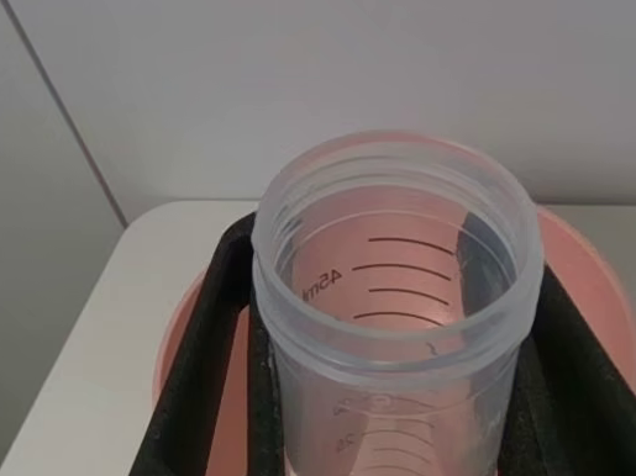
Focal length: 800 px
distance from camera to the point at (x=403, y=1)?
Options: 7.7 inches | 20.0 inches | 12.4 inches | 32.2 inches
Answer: 12.4 inches
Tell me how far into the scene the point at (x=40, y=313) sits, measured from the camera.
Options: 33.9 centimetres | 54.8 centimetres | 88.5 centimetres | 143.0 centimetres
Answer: 54.8 centimetres
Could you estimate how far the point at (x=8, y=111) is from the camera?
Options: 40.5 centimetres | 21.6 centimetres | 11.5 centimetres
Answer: 40.5 centimetres
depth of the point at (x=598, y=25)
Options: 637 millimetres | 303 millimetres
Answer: 303 millimetres
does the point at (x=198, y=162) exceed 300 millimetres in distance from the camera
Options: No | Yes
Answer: Yes
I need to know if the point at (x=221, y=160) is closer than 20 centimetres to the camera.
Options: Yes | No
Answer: No
